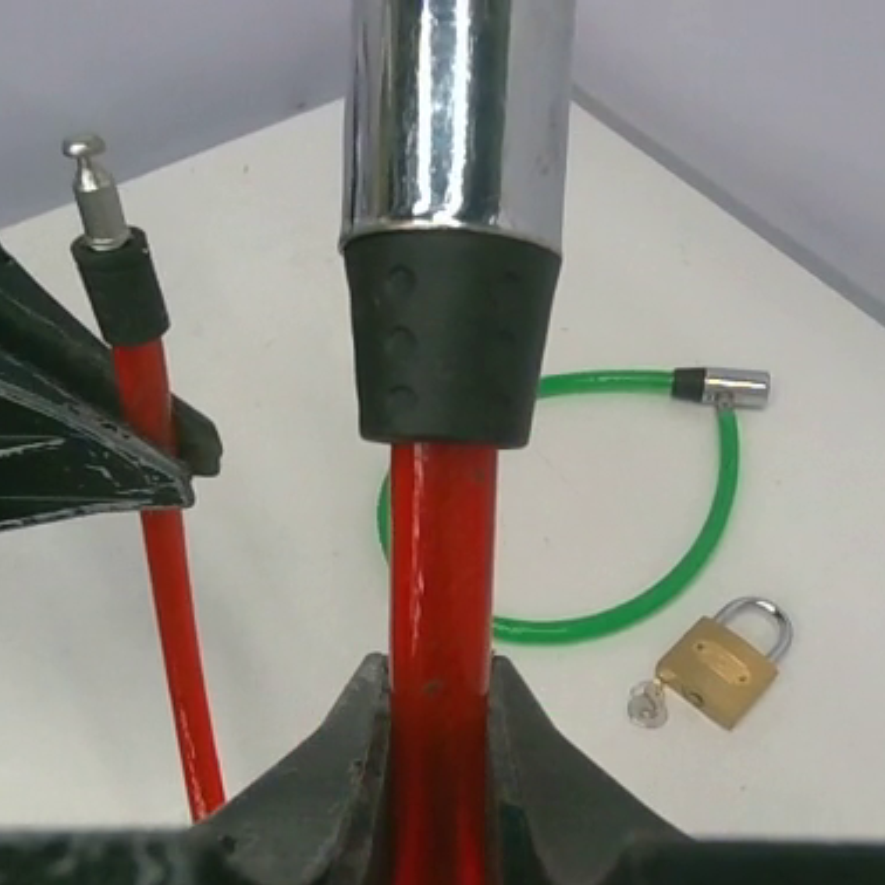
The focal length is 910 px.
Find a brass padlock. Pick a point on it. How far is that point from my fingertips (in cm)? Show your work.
Where the fingertips would meet: pixel (442, 676), depth ≈ 14.9 cm
Brass padlock: pixel (715, 668), depth ≈ 45.7 cm
Forward = object depth - fingertip depth = 45.7 - 14.9 = 30.8 cm
Right of the fingertips ≈ 13.4 cm
Down from the fingertips ≈ 3.3 cm
Total distance = √(forward² + right² + down²) = √(30.8² + 13.4² + 3.3²) = 33.8 cm
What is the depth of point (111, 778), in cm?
45.5
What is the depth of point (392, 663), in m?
0.112
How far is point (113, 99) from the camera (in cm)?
76.4
